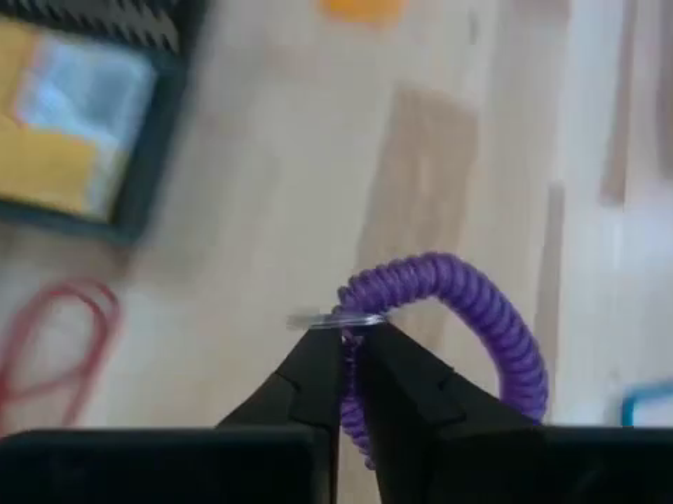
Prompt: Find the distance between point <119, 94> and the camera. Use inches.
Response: About 6.9 inches.

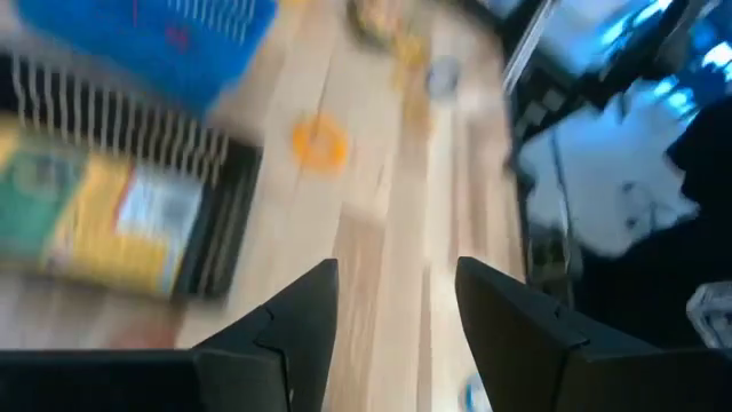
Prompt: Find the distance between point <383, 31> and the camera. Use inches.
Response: About 17.4 inches.

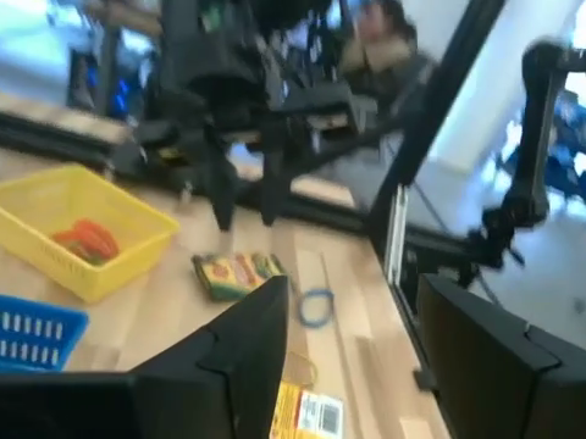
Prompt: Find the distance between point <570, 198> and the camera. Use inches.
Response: About 156.9 inches.

